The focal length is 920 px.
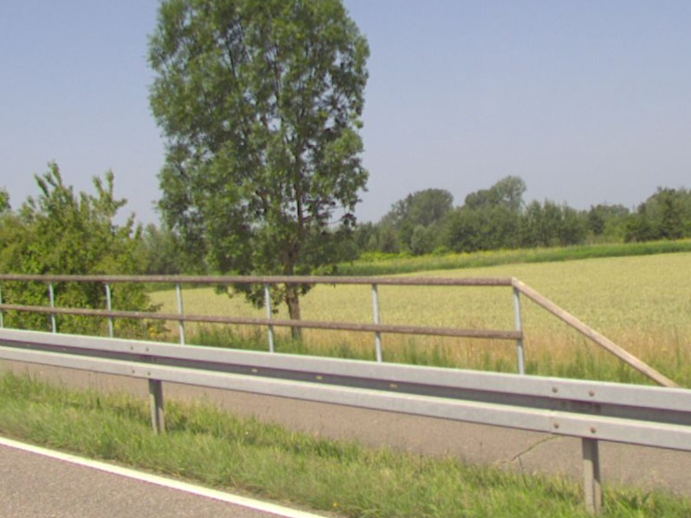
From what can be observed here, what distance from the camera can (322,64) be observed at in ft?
46.1

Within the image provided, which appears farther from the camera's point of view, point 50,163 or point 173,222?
point 50,163

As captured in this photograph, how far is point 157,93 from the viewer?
48.6ft

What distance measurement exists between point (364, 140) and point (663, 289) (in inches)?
789

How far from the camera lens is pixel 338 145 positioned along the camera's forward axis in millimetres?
13579

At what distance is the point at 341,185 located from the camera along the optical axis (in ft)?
45.7

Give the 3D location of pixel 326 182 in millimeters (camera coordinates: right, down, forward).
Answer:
(-334, -1257, 15574)

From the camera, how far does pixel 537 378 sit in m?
9.68

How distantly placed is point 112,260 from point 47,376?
7890 mm

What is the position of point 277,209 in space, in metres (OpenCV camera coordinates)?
(-1.06, -0.74, 14.21)

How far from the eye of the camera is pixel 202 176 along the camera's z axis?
1401cm

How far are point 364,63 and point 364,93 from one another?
0.51m

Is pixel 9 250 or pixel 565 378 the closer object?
pixel 565 378

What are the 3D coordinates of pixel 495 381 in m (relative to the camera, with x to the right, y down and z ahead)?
(1.60, 1.27, 9.91)

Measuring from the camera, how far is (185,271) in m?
13.8

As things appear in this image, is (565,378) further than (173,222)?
No

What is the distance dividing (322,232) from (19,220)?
7.84 m

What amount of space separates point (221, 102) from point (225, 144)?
143 centimetres

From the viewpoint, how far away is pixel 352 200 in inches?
591

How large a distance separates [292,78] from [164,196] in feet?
9.55

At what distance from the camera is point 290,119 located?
51.8 ft

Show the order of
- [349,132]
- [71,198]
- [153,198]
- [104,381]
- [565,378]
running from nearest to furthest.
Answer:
1. [565,378]
2. [104,381]
3. [349,132]
4. [153,198]
5. [71,198]

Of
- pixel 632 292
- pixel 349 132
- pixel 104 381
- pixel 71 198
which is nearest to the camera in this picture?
pixel 104 381
